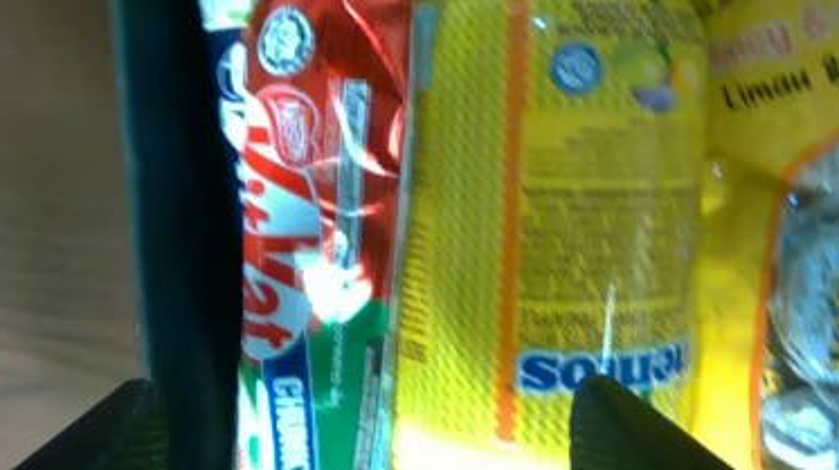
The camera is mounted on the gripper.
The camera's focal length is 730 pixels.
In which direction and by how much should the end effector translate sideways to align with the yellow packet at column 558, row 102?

Right: 2.9cm

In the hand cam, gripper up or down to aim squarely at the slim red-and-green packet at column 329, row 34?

Up

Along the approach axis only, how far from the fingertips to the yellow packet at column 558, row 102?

Around 2.9cm

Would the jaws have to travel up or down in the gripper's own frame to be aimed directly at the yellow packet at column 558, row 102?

Up

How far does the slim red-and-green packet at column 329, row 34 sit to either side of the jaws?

Left: 0.5cm

